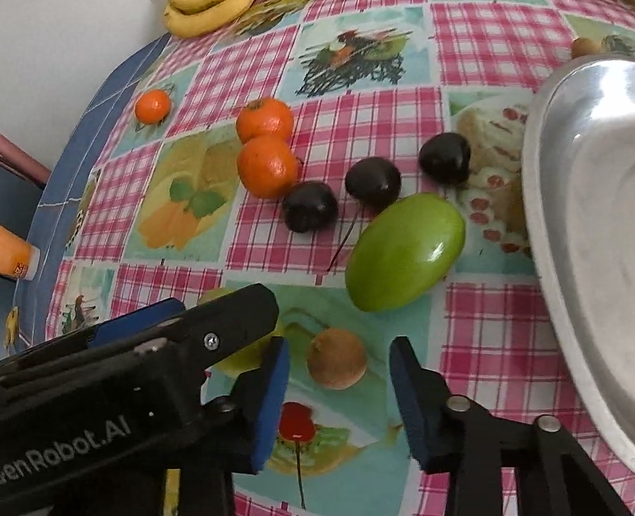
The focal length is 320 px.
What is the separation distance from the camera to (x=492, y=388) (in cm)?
10.9

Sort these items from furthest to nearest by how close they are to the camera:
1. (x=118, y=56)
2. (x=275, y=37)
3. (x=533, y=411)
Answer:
1. (x=118, y=56)
2. (x=275, y=37)
3. (x=533, y=411)

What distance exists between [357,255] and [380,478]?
0.101 m

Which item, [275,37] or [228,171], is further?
[275,37]

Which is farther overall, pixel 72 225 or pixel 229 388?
pixel 72 225

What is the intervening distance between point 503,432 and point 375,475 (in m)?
0.076

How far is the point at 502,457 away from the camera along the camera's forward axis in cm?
5.8

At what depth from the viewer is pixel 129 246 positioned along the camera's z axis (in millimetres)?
233

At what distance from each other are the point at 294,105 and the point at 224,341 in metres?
0.179

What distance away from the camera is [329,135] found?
185 millimetres

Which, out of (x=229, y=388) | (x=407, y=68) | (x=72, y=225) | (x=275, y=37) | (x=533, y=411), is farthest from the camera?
(x=72, y=225)

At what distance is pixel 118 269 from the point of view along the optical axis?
0.757 feet

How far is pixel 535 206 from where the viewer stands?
0.313 ft

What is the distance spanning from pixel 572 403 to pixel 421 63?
0.222m

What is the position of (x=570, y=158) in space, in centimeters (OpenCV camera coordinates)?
(13.0, -5.3, 11.7)

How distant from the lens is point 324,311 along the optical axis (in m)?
0.150

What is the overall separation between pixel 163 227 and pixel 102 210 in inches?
5.36

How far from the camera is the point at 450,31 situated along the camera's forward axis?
0.180m

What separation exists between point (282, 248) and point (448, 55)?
0.584 feet

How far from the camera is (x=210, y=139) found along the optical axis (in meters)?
0.233

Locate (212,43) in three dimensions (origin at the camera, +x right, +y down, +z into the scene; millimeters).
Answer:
(-138, -271, 313)

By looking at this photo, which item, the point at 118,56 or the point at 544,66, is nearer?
the point at 544,66

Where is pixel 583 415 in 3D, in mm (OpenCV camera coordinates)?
(115, 69, 86)
